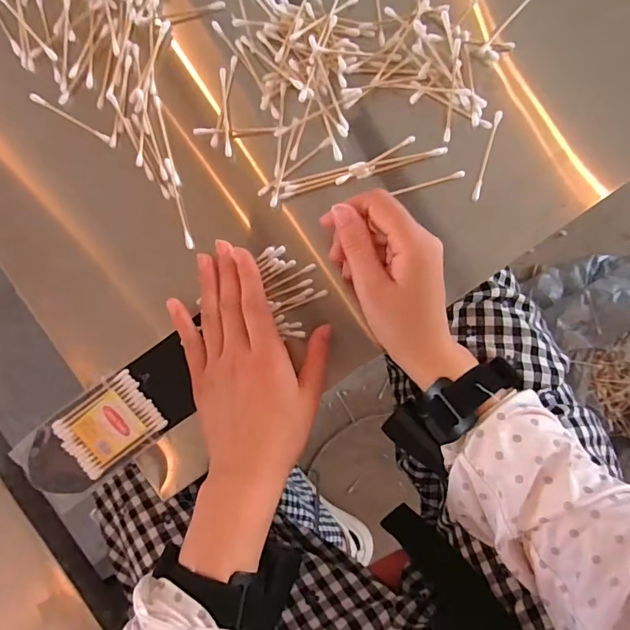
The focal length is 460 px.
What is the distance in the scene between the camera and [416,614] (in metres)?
0.337

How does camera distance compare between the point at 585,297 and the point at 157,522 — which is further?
the point at 585,297

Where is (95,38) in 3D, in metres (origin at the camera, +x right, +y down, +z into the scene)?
(-0.172, -0.217, 0.368)

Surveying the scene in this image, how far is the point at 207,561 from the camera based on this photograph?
0.270 m

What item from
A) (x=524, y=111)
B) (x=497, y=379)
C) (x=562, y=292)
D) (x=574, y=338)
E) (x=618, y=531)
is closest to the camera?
(x=618, y=531)

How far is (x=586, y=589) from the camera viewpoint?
0.248m

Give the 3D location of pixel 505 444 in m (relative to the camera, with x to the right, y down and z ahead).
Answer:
(0.115, 0.078, 0.273)

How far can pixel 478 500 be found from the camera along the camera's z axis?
11.16 inches

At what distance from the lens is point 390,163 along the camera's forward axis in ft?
1.175

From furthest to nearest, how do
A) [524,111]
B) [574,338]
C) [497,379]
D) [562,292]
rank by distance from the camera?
[562,292] → [574,338] → [524,111] → [497,379]

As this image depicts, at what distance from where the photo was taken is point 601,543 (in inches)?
9.81

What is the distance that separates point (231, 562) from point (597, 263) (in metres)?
0.824

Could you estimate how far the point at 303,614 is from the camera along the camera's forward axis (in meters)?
0.349

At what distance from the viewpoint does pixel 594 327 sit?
71.7 cm

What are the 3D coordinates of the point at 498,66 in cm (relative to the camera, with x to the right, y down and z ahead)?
(14.1, -19.0, 35.2)

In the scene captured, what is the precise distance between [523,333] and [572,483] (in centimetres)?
13.1

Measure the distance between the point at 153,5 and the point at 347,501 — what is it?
2.538 feet

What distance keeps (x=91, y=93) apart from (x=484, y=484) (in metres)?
0.404

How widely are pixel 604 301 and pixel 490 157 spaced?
47.2cm

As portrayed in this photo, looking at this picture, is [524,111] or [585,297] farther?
[585,297]

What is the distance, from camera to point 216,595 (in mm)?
260

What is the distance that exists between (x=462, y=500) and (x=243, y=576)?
14.6 centimetres

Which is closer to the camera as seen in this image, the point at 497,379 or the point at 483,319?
the point at 497,379
